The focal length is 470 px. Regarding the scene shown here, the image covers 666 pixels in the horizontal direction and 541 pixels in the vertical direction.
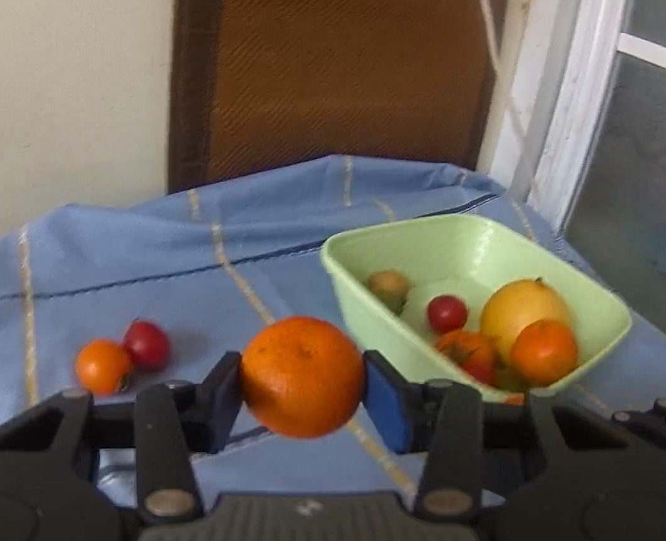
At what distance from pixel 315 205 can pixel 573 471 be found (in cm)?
39.2

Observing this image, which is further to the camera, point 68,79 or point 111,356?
point 68,79

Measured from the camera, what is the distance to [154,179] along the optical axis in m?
0.386

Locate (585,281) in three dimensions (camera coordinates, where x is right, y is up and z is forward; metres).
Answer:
(0.183, -0.010, 0.305)

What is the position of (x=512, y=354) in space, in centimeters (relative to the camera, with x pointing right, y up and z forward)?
(9.7, -4.6, 23.8)

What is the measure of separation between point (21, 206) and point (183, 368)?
0.226m

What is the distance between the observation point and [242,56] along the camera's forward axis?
347mm

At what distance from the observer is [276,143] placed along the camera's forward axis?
40.6cm

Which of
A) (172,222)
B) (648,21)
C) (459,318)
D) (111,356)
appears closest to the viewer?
(111,356)

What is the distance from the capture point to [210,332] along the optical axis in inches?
11.21

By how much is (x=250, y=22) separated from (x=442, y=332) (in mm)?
275

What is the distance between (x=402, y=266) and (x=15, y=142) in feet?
1.059

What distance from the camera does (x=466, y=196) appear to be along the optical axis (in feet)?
1.542

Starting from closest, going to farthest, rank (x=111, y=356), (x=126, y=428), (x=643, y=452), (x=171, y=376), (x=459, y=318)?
(x=643, y=452) < (x=126, y=428) < (x=111, y=356) < (x=171, y=376) < (x=459, y=318)

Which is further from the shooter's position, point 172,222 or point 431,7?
point 431,7

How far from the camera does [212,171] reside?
396 millimetres

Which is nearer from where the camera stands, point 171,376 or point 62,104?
point 171,376

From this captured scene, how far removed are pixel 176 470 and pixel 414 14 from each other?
446mm

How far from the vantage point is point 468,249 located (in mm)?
372

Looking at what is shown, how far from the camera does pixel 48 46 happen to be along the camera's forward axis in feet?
0.914

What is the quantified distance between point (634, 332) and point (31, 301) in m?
0.480

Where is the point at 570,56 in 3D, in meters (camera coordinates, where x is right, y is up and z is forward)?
(0.296, 0.259, 0.481)

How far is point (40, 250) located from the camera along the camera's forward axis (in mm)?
303
